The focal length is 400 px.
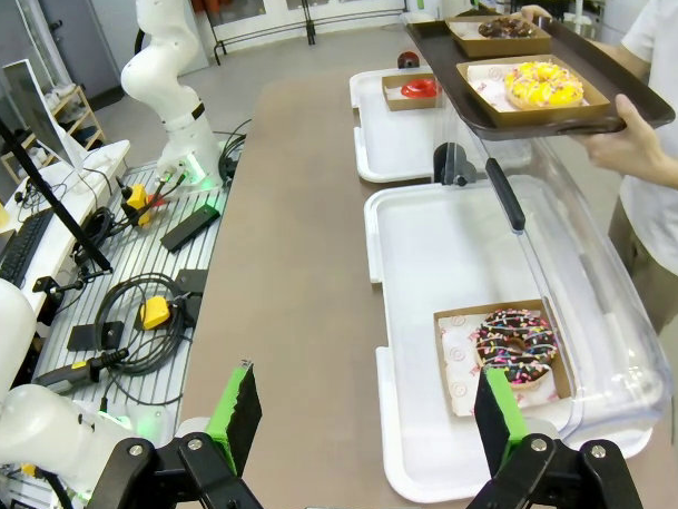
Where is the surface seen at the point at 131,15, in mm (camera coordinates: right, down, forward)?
(-2030, -2351, 3099)

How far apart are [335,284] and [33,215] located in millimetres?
1064

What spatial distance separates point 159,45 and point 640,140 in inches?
36.15

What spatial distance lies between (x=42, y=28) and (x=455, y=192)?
4.359 metres

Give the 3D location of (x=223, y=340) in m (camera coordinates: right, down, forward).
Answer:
(-0.158, 0.116, 0.528)

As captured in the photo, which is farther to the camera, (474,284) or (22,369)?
(22,369)

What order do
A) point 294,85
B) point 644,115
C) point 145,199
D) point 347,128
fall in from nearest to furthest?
point 644,115 → point 347,128 → point 145,199 → point 294,85

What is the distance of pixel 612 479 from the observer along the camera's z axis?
69 millimetres

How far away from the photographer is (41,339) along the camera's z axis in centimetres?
75.9

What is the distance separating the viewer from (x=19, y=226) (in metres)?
0.996

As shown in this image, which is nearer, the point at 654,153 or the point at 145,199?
the point at 654,153

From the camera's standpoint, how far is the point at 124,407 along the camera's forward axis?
624 mm

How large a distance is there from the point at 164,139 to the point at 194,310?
97.81 inches

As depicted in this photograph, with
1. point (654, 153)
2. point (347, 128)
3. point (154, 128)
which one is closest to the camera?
point (654, 153)

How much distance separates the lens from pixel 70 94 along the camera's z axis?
2349mm

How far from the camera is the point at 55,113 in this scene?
222.1 cm

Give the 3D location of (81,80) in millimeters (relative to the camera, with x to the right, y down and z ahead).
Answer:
(-2813, -1911, 3502)

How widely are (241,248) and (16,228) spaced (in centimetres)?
93.8

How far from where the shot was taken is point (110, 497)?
0.070 metres

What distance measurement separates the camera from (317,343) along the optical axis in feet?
1.643

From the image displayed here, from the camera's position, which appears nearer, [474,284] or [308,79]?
[474,284]

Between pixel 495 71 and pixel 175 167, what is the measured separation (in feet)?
2.724

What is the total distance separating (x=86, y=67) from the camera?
3401 millimetres
